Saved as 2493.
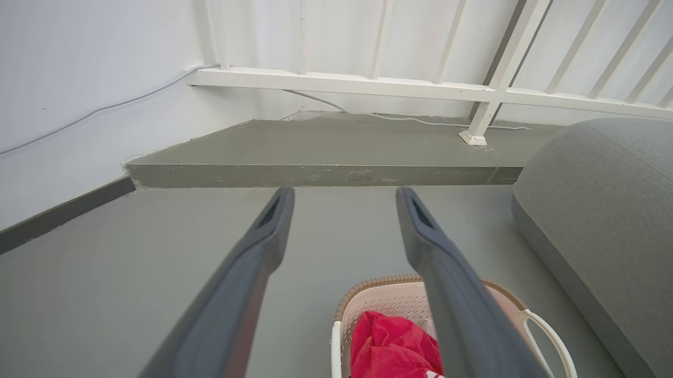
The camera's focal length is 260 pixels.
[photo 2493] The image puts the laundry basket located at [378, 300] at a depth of 0.382 m.
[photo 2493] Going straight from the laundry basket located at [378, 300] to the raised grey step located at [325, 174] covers 0.371 m.
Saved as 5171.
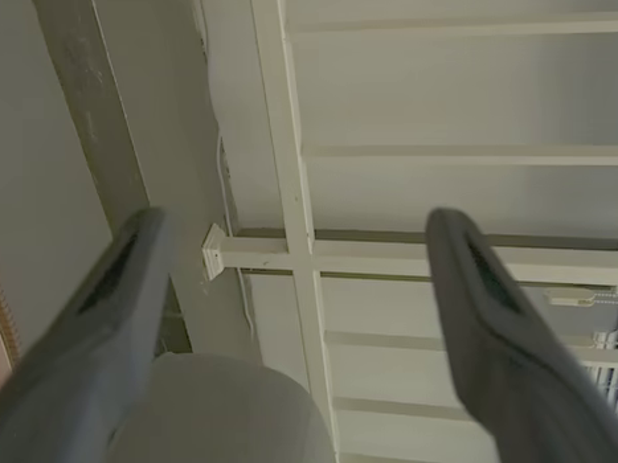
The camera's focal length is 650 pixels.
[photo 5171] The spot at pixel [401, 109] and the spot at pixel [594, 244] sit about 0.433 m from each other.
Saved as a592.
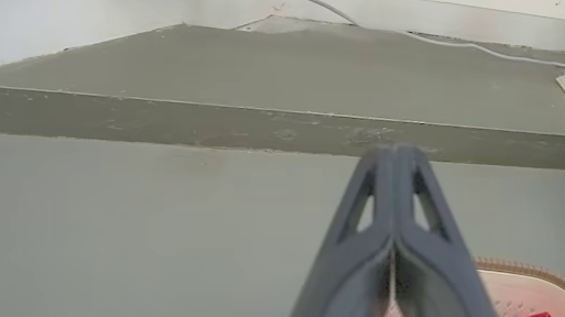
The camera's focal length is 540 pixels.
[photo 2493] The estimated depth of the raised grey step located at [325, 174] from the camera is 0.683 m.
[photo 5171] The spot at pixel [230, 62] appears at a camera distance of 1.083 m.
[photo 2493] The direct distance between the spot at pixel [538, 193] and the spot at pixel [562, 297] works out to 0.223 m.
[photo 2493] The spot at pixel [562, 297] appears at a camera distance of 0.511 m.
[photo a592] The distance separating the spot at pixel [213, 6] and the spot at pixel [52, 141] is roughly 0.358 m.
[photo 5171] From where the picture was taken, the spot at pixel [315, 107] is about 1.156 m away.
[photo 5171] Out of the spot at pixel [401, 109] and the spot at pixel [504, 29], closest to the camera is the spot at pixel [504, 29].
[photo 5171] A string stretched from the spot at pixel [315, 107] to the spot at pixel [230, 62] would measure 0.175 m.
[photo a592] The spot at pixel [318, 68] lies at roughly 0.885 m from the camera.
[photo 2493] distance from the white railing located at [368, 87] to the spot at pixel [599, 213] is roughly 0.542 m
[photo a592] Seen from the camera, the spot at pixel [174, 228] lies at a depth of 0.693 m.
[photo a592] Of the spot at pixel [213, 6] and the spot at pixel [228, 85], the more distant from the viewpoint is the spot at pixel [213, 6].
